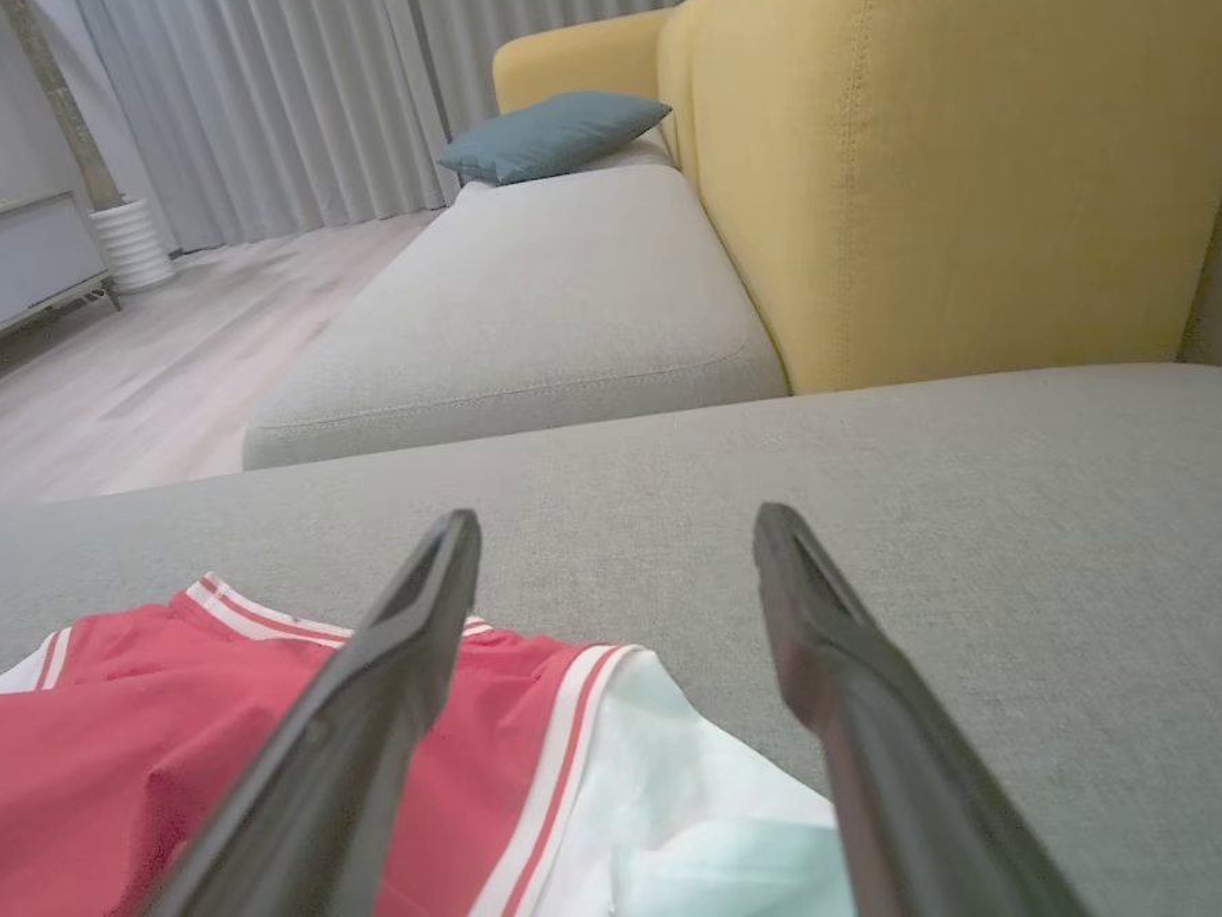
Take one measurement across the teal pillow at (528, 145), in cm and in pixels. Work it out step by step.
Physical span ≈ 51.8 cm
Edges: (457, 173), (650, 100)
Apparent span = √((650 − 457)² + (173 − 100)²) = 206 px
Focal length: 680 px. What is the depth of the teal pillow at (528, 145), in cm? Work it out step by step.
Distance = focal length × physical span ÷ apparent span = 680 × 51.8 ÷ 206 = 171.0 cm
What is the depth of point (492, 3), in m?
3.205
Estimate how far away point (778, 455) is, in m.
0.391
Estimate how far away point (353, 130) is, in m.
3.496
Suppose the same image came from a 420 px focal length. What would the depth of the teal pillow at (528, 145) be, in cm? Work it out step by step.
Distance = focal length × physical span ÷ apparent span = 420 × 51.8 ÷ 206 = 105.6 cm
